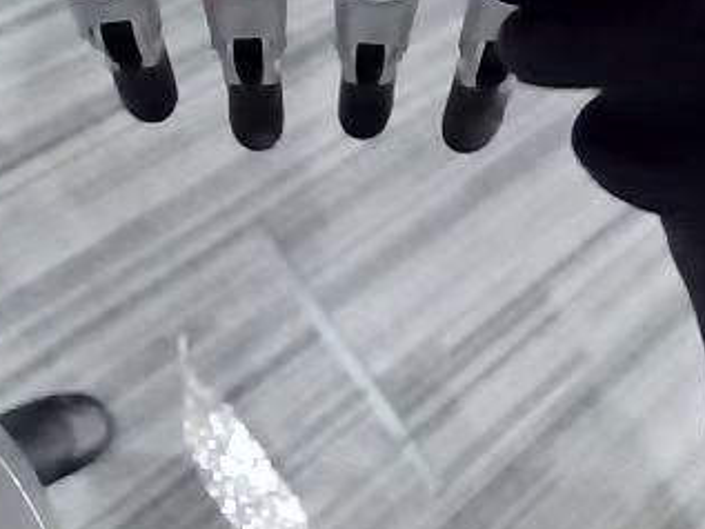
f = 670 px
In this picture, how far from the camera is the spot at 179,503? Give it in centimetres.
56.2

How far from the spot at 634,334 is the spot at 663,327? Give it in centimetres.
4.9

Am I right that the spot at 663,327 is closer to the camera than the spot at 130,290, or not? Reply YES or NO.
NO

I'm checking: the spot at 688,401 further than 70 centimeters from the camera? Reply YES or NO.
YES

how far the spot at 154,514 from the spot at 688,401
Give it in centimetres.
63.9

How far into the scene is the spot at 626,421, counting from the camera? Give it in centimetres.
78.5

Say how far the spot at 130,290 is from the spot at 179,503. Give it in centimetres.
19.2

